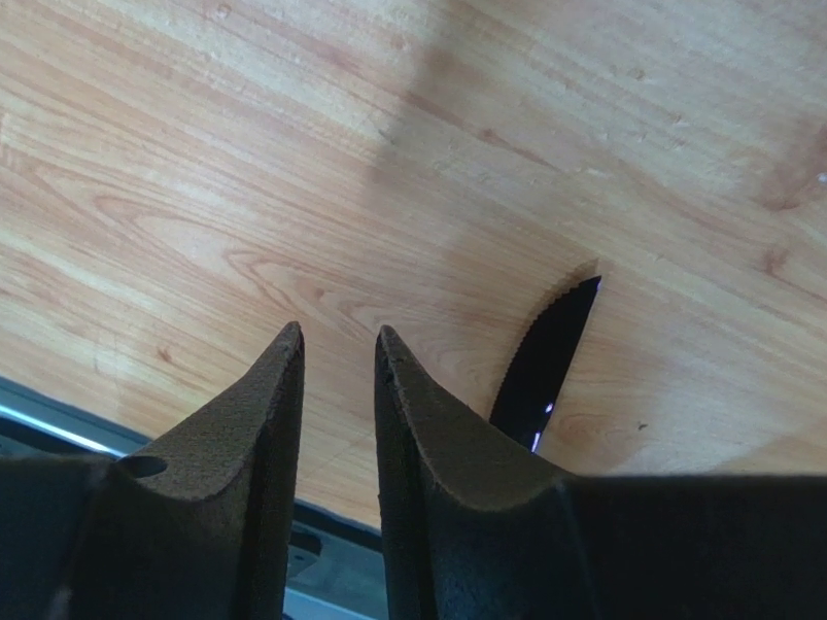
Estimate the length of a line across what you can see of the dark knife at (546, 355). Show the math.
True size ≈ 1.7 cm
Edges: (519, 346), (570, 364)
Apparent size = √((570 − 519)² + (364 − 346)²) = 54 px
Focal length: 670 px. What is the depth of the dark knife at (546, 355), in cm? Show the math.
Depth = focal length × true size ÷ apparent size = 670 × 1.7 ÷ 54 = 21.1 cm
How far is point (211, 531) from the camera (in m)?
0.046
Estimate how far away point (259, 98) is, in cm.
16.0
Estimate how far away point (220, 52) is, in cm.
15.3
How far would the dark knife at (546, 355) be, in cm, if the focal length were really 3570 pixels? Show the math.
Depth = focal length × true size ÷ apparent size = 3570 × 1.7 ÷ 54 = 112.4 cm
